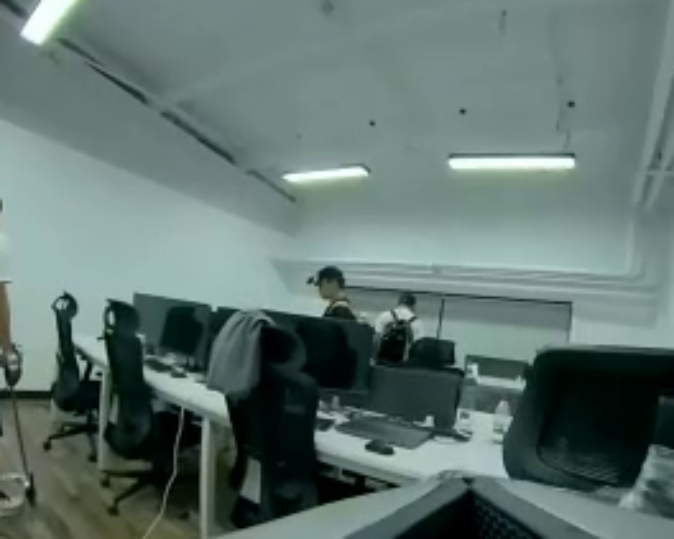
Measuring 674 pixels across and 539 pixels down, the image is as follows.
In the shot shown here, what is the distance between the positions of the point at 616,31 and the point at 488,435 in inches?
112.66

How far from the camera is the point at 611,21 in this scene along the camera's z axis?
77.47 inches

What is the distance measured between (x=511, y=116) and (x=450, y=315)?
2.774m

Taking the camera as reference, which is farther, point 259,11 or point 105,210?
point 105,210

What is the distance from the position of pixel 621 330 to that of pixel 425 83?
3.465 metres

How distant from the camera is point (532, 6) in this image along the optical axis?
2100mm

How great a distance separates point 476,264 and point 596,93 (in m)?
2.446

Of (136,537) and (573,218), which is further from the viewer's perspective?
(573,218)

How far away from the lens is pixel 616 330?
11.680 feet

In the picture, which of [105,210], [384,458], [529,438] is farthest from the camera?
[105,210]

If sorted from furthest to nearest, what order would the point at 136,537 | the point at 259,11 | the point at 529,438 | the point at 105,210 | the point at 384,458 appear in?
the point at 105,210, the point at 259,11, the point at 136,537, the point at 384,458, the point at 529,438

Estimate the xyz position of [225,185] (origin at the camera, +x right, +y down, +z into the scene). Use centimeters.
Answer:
(-161.9, -120.0, 571.5)

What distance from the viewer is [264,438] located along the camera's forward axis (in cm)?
137.6

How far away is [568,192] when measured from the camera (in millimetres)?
3940

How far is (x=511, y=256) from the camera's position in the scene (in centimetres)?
427.4

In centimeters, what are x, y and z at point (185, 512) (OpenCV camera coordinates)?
(-94.6, 135.6, 205.7)

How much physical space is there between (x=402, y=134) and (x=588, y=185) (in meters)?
2.299

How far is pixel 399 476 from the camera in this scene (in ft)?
3.723

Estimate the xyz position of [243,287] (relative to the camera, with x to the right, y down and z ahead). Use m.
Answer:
(-1.381, 0.258, 5.908)

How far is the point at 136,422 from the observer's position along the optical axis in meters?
2.040

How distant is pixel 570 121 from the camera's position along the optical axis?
314.2 centimetres

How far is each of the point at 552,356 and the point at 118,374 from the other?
2.308m
